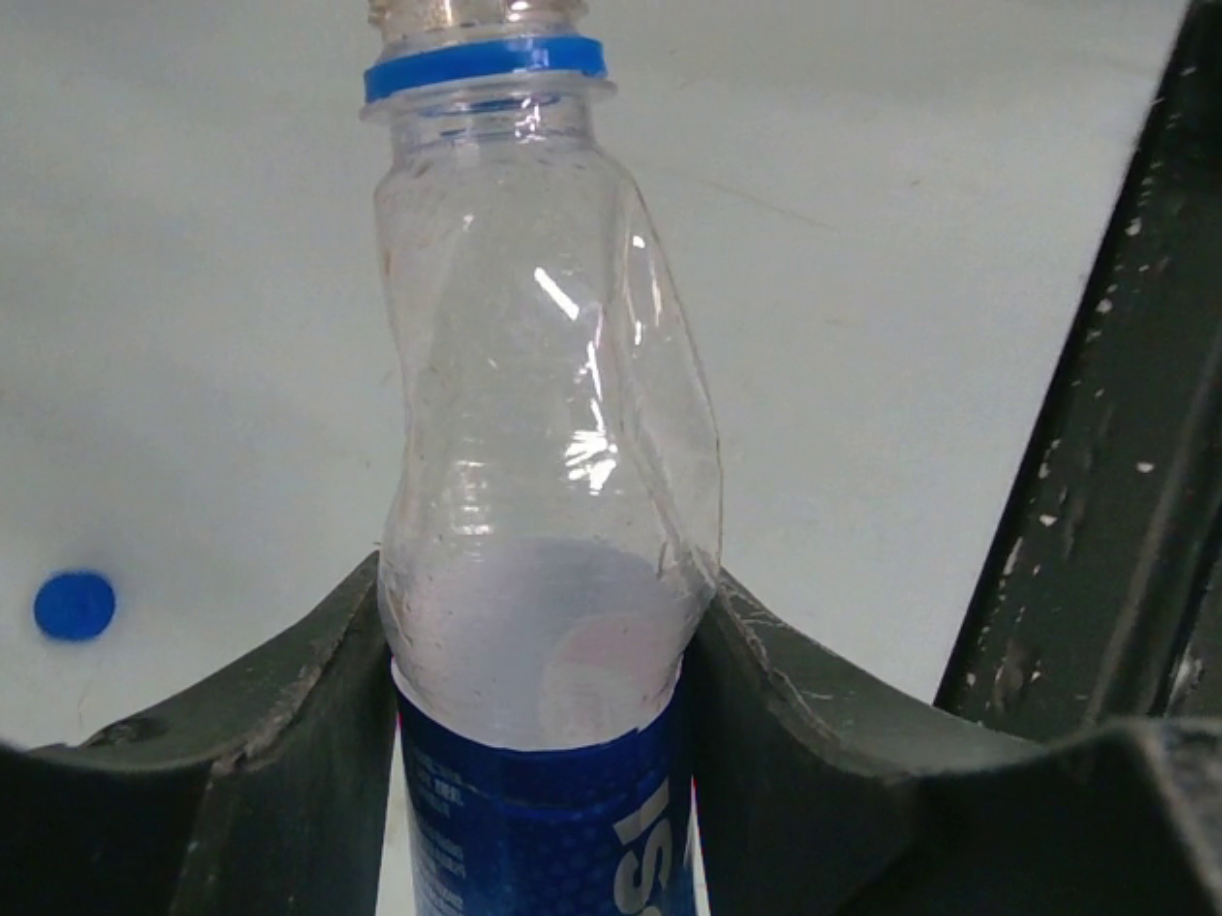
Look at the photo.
<question>Is the small blue bottle cap near (76, 601) skinnier than 1cm?
(A) Yes
(B) No</question>
<answer>(B) No</answer>
<question>Determine if the blue label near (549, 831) sits right or left of the small blue bottle cap near (76, 601) in the picture.
(A) left
(B) right</question>
<answer>(B) right</answer>
<question>Would getting the blue label to the small blue bottle cap near (76, 601) involve moving it closer to the camera or farther from the camera?
(A) closer
(B) farther</question>
<answer>(B) farther</answer>
